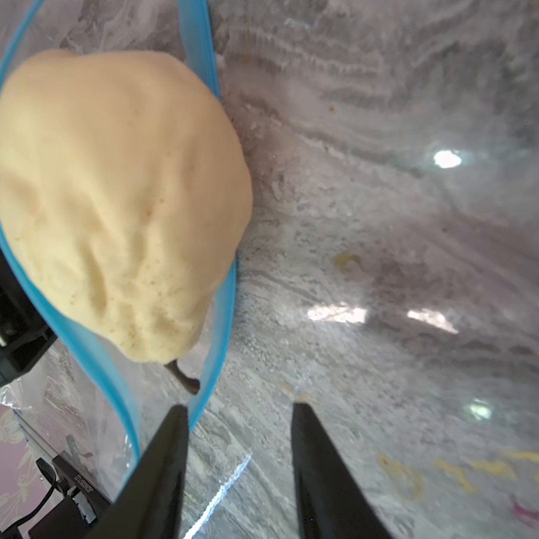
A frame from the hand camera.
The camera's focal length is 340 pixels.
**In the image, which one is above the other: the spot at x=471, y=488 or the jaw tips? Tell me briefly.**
In the image, the jaw tips are above the spot at x=471, y=488.

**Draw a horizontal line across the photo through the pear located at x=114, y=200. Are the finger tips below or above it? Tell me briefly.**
In the photo, the finger tips are below the pear located at x=114, y=200.

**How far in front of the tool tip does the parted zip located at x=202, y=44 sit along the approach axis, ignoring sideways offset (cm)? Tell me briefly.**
Around 6.6 centimeters forward.

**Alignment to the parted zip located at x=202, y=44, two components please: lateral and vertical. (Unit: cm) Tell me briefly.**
Just 1.3 centimeters to the left and 9.1 centimeters up.

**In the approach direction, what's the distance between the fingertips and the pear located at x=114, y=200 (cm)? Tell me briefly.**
About 0.9 centimeters.

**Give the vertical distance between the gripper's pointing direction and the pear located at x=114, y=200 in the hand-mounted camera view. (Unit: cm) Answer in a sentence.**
That's 6.0 centimeters up, gripper frame.

